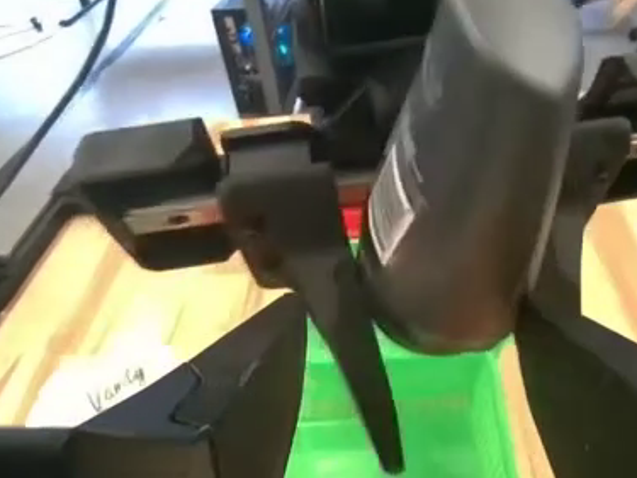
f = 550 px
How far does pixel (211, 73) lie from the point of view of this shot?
approximately 3.060 metres
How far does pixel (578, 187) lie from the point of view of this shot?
approximately 0.135 metres
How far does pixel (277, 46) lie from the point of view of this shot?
approximately 1.951 metres
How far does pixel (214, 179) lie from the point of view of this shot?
approximately 0.154 metres
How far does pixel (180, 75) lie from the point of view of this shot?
approximately 3.107 metres
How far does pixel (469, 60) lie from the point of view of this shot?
approximately 0.071 metres
